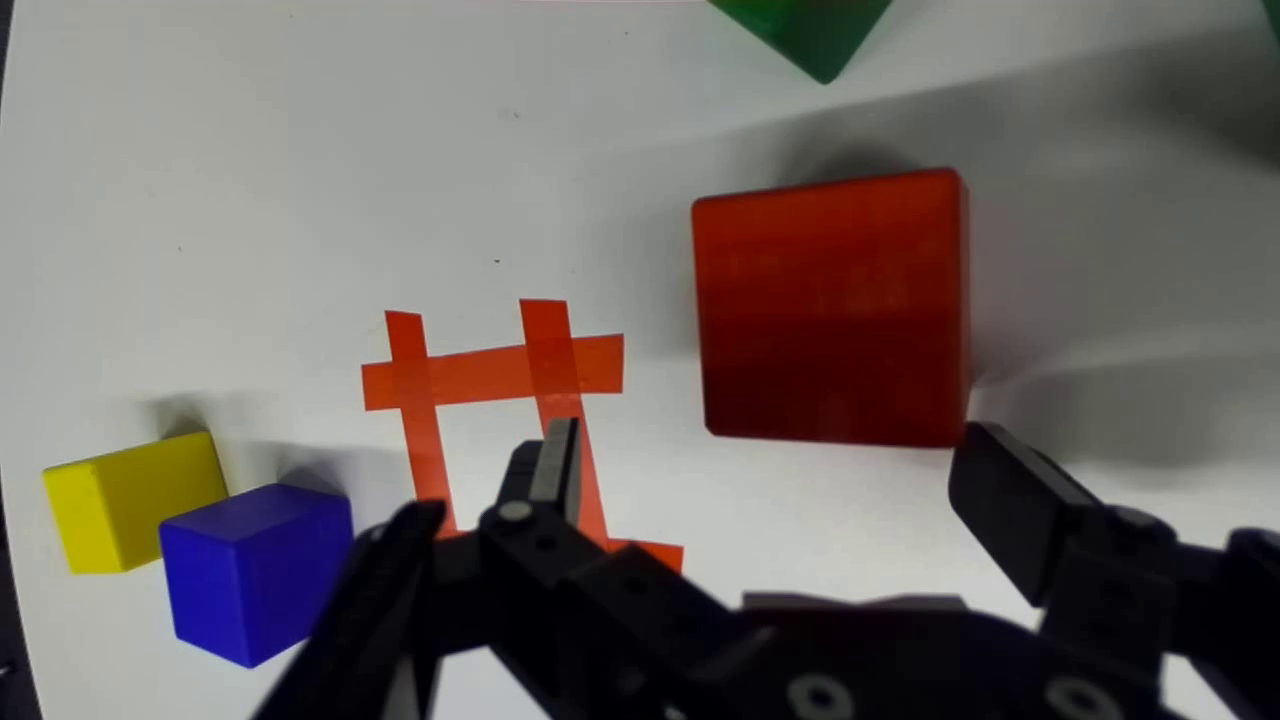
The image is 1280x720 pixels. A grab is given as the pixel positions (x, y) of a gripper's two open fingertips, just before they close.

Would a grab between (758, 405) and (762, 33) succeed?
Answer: No

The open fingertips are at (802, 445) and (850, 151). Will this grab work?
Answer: Yes

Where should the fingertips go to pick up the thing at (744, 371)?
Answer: [[720, 170], [990, 452]]

